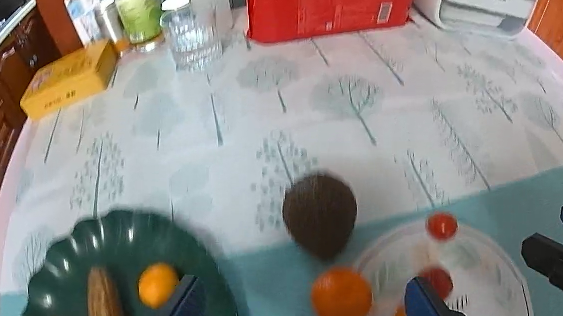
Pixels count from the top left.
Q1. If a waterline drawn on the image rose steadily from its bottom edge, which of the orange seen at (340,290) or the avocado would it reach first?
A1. the orange

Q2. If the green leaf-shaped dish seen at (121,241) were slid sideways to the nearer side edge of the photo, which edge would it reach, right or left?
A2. left

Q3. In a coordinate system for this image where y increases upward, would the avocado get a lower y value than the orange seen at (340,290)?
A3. no

